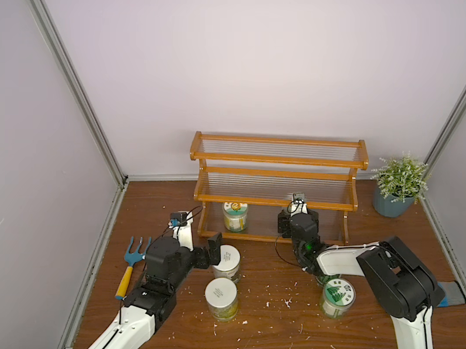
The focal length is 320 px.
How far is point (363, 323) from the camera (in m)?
0.876
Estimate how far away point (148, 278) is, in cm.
62.8
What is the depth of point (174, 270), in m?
0.639
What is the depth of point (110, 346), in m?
0.498
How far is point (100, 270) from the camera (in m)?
1.007
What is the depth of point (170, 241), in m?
0.640
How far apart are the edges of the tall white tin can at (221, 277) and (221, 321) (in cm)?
12.0
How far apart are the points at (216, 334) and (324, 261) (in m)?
0.365
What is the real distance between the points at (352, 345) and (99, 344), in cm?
63.0
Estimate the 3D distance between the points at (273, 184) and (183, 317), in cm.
47.3
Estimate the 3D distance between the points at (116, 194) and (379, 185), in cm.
98.7
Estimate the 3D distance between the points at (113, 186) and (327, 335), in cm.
95.8
